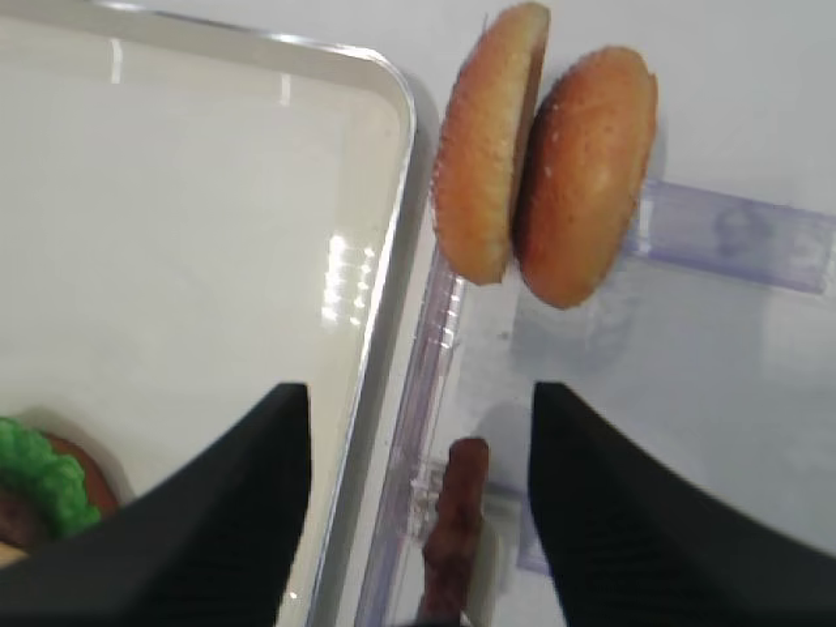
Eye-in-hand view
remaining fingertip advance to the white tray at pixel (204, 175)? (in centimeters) Around 20.6 cm
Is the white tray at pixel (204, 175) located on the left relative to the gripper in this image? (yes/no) Yes
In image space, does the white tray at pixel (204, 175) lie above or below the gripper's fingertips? Above
